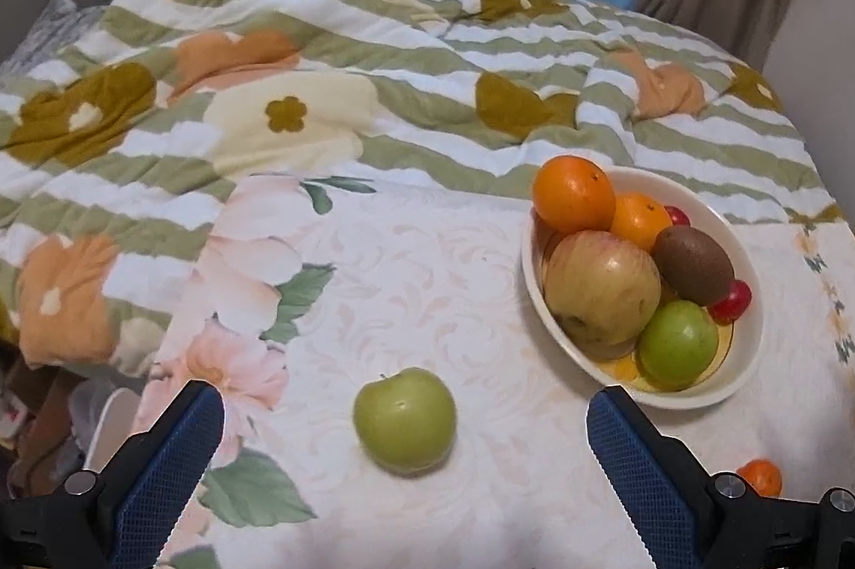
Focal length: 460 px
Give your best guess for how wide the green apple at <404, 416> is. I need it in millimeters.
The green apple at <404, 416>: about 52 millimeters.
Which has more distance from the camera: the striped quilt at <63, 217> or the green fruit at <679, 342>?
The striped quilt is farther.
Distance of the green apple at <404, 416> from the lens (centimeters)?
About 21.8 centimeters.
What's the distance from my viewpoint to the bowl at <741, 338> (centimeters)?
About 27.1 centimeters from the camera.
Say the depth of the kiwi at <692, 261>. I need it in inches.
Roughly 9.7 inches.
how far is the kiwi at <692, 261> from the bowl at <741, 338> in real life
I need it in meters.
The distance is about 0.094 meters.
